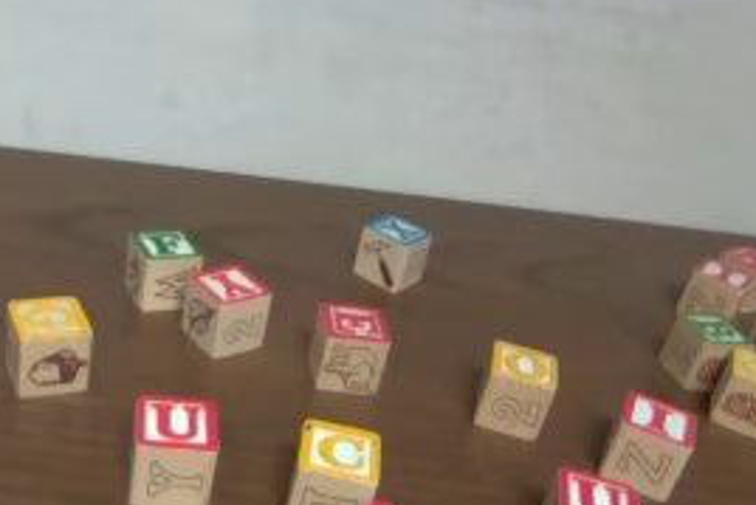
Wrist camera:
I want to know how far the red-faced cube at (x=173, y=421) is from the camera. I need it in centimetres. 34.1 centimetres from the camera.
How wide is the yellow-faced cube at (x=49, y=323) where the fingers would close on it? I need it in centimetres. About 3.4 centimetres across.
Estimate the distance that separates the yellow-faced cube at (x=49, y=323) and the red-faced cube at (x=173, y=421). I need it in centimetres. They're about 7.8 centimetres apart.
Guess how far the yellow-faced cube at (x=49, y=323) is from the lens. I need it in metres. Looks like 0.382 metres.
